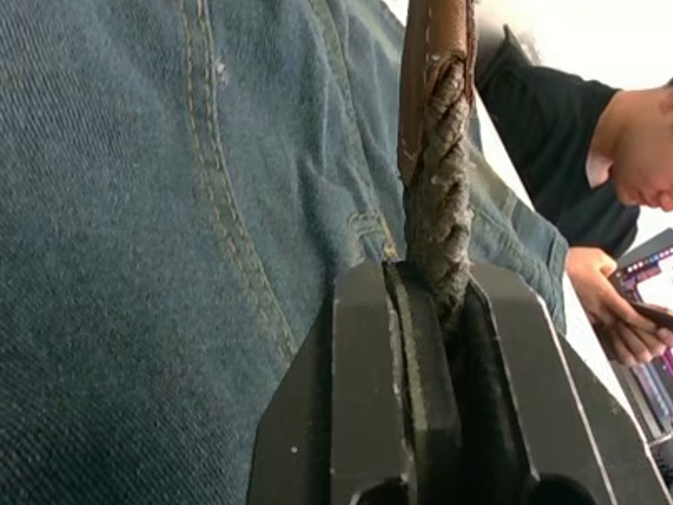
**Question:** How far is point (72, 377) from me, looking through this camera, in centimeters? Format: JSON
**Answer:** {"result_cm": 10.3}

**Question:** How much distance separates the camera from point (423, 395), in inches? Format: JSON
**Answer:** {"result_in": 2.5}

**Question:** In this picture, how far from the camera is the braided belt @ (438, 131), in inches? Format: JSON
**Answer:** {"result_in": 3.0}

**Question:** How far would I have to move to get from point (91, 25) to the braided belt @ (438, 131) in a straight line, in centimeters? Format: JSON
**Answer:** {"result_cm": 9.9}

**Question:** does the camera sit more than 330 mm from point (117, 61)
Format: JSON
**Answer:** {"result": false}

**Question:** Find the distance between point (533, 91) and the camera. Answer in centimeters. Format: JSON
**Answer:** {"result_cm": 96.0}

